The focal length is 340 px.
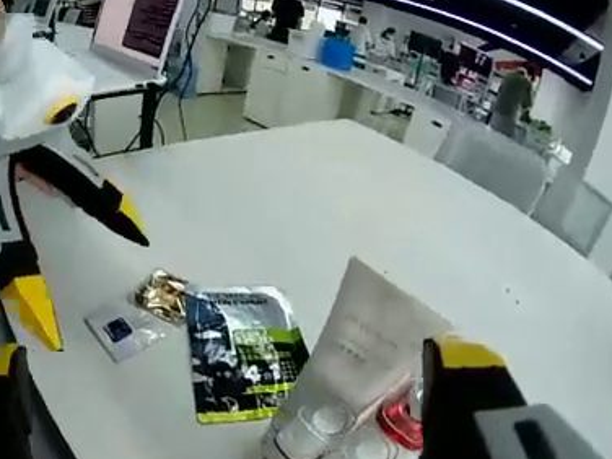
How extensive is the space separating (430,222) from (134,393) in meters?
0.619

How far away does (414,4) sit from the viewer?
15.409ft

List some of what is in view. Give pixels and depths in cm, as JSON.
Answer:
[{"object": "tall white squeeze tube", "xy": [358, 336], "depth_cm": 16.7}, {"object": "small white-capped bottles", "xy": [336, 445], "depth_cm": 15.5}]

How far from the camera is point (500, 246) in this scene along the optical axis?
696mm

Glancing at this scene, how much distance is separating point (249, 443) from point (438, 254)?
1.505 feet

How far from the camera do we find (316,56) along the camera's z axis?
2.768 metres

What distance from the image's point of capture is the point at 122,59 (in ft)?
1.908

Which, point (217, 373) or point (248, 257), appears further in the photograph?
point (248, 257)

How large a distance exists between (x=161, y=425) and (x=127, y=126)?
7.056 ft

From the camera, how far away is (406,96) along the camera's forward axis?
2.549 meters

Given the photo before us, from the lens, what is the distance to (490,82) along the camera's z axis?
378.3 centimetres

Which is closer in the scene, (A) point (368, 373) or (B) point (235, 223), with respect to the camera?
(A) point (368, 373)

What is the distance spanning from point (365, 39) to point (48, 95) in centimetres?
592.4

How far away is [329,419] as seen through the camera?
0.159 m

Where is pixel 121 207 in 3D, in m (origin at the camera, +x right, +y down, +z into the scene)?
(-0.149, -0.016, 0.249)

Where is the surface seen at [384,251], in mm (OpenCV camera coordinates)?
(128, 36, 542)

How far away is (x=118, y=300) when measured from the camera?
1.007 ft

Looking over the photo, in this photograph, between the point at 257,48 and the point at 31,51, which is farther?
the point at 257,48
